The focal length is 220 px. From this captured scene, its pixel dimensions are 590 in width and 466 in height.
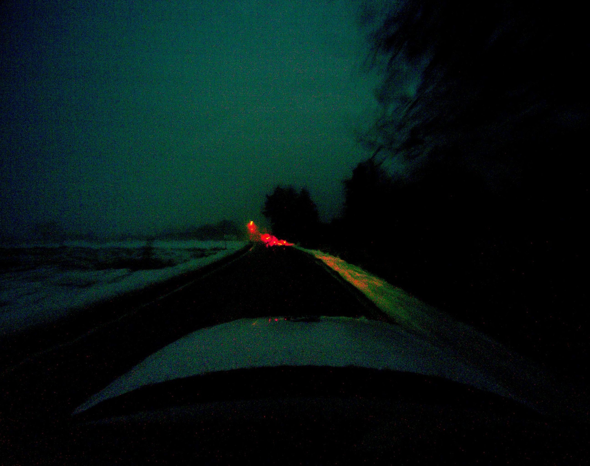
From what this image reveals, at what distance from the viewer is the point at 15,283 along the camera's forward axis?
655cm

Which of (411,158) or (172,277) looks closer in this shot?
(411,158)

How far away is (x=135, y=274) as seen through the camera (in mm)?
8311

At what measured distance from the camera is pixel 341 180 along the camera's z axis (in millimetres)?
13763

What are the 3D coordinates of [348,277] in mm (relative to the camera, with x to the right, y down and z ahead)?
(1681, 1525, 7525)

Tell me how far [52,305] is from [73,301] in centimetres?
30

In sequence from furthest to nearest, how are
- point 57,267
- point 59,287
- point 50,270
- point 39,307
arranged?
point 57,267 > point 50,270 > point 59,287 > point 39,307

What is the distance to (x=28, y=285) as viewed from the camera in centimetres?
642

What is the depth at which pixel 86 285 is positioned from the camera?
6.54 m

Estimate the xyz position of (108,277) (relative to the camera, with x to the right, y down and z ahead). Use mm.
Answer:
(-6506, 1530, 7552)

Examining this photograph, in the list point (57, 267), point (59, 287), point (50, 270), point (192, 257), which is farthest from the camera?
point (192, 257)

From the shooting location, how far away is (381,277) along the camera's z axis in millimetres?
7312

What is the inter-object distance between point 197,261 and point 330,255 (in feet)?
26.4

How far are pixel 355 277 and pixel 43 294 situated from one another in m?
8.30

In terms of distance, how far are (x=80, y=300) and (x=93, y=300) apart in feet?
1.11

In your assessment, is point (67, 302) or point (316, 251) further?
point (316, 251)

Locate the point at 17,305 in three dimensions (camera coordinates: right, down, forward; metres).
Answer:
(-5.83, 1.52, 4.58)

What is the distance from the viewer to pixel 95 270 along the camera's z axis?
878 centimetres

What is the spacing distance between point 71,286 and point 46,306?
223cm

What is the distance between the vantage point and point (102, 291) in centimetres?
577

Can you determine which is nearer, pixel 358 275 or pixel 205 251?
pixel 358 275

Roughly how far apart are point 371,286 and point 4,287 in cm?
1014

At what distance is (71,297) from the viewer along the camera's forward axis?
5.29 meters
